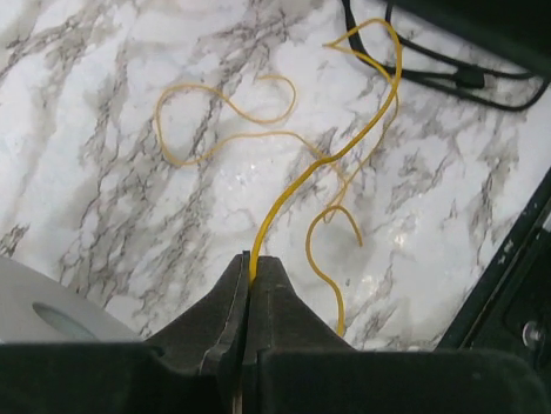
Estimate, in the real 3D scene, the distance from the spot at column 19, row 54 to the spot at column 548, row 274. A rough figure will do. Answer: 0.57 m
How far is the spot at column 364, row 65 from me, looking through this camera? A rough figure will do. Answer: 0.48 m
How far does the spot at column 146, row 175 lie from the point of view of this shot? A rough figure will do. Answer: 0.44 m
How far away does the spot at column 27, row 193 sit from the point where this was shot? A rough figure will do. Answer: 0.43 m
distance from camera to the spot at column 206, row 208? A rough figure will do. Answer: 0.44 m
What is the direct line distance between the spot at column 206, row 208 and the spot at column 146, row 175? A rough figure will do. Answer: 0.07 m
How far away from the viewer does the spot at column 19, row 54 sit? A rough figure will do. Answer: 0.44 m
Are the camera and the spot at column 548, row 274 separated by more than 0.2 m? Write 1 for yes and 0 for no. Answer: 1
